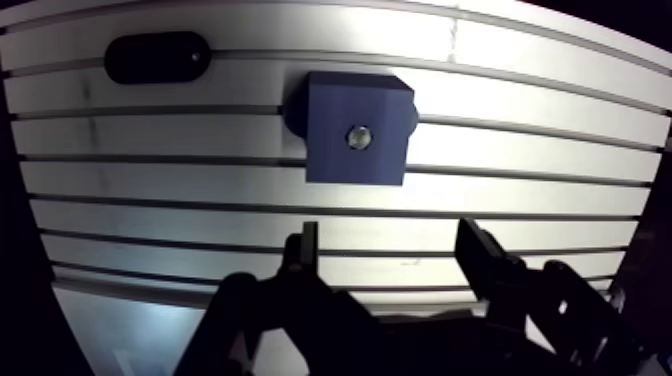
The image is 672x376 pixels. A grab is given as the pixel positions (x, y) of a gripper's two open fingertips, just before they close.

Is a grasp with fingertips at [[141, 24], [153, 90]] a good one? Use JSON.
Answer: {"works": true}

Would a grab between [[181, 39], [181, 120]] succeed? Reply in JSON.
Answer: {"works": false, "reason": "finger_hits_object"}

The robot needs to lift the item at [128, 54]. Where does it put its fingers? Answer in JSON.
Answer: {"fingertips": [[154, 104], [159, 8]]}

